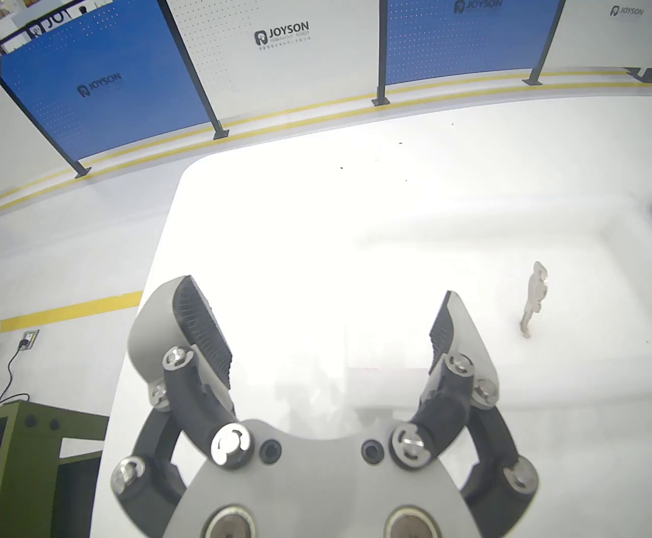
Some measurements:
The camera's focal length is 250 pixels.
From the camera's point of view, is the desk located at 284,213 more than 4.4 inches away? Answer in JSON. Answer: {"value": true}
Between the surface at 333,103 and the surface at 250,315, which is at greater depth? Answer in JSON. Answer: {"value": "surface at 333,103"}
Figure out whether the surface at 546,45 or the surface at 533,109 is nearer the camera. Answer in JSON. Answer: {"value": "surface at 533,109"}
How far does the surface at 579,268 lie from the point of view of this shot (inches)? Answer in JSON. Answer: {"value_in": 6.7}
